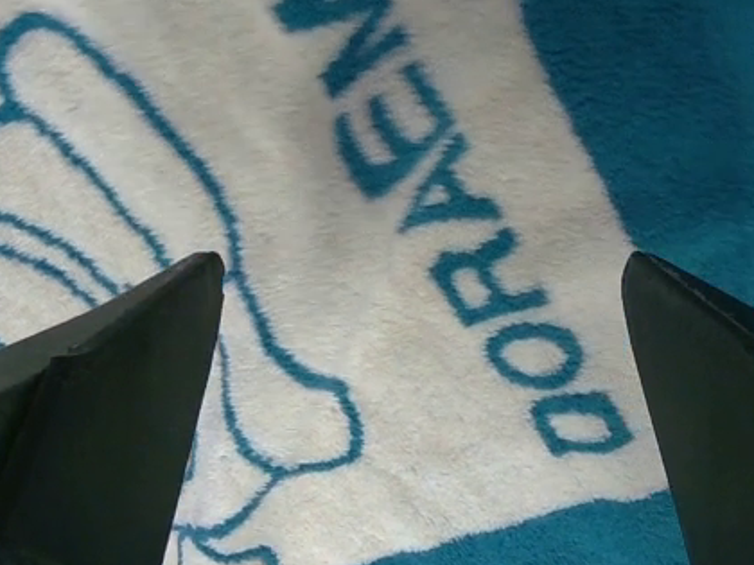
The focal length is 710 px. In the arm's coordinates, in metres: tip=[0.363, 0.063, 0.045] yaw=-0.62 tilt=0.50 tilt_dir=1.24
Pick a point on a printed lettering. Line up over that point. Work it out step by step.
Printed lettering: pixel (460, 262)
Spot straight below the gripper: (442, 207)
Gap right in the image ≈ 0.004 m
Gap up in the image ≈ -0.017 m
Image right, in the arm's axes = (cos(yaw), sin(yaw)) = (cos(-0.62), sin(-0.62)) = (0.814, -0.581)
Image up, in the arm's axes = (-sin(yaw), cos(yaw)) = (0.581, 0.814)
Move = gap right * image right + gap up * image up = 0.004 * (0.814, -0.581) + (-0.017) * (0.581, 0.814) = (-0.007, -0.016) m
Goal = tip + move = (0.363, 0.063) + (-0.007, -0.016) = (0.356, 0.047) m
Length of the move = sqrt((-0.007)^2 + (-0.016)^2) = 0.017 m
Lined up before moving (within 0.02 m)? 0.017 < 0.02, so yes
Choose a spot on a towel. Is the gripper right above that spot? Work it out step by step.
Towel: pixel (419, 29)
Spot straight below the gripper: (442, 207)
Gap right in the image ≈ -0.005 m
Gap up in the image ≈ 0.046 m
Image right, in the arm's axes = (cos(yaw), sin(yaw)) = (cos(-0.62), sin(-0.62)) = (0.814, -0.581)
Image up, in the arm's axes = (-sin(yaw), cos(yaw)) = (0.581, 0.814)
Move = gap right * image right + gap up * image up = -0.005 * (0.814, -0.581) + 0.046 * (0.581, 0.814) = (0.023, 0.040) m
Goal = tip + move = (0.363, 0.063) + (0.023, 0.040) = (0.386, 0.103) m
Length of the move = sqrt(0.023^2 + 0.040^2) = 0.046 m
Lined up (within 0.02 m)? 0.046 >= 0.02, so no
